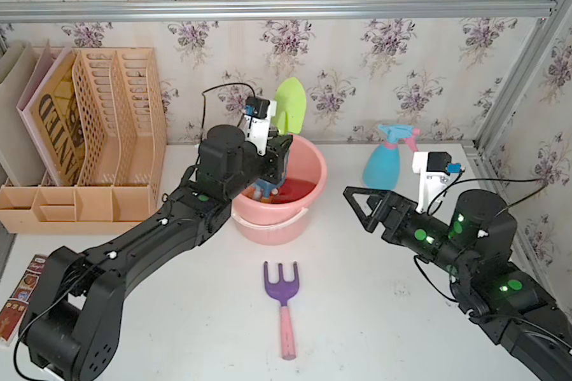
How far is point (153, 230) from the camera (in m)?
0.586
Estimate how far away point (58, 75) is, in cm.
96.6
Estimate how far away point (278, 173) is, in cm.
77.1
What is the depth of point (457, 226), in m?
0.570
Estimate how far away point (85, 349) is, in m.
0.483
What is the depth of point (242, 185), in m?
0.739
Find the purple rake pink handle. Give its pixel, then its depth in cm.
(284, 289), 95.4 cm
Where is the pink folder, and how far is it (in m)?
(49, 64), 0.950 m
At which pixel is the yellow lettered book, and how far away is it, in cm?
(51, 114), 94.9 cm
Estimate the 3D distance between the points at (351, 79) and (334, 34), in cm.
13.6
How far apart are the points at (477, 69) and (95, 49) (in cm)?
89.2
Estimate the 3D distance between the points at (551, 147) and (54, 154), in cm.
108.7
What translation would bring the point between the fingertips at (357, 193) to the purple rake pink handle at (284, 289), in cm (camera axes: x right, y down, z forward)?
-9.8, 19.9, 22.0
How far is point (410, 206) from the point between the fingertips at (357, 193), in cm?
11.2
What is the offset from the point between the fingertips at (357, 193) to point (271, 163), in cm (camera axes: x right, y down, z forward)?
-13.4, -4.9, 3.7
